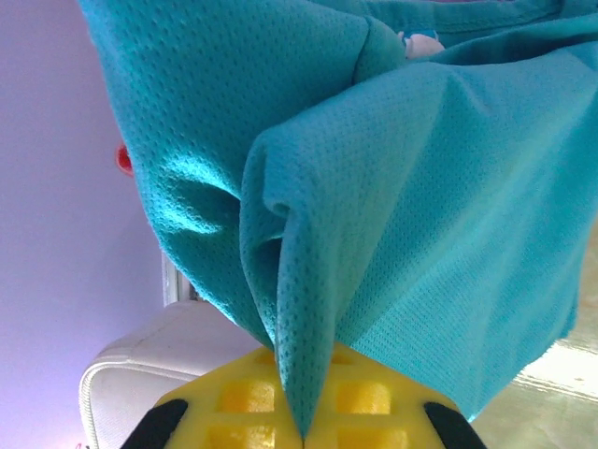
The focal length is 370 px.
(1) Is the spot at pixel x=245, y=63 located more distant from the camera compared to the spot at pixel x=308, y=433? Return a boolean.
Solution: True
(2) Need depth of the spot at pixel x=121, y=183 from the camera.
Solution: 0.312 metres.
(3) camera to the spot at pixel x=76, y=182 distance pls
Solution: 0.272 metres.
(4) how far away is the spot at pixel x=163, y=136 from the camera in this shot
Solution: 0.077 metres.
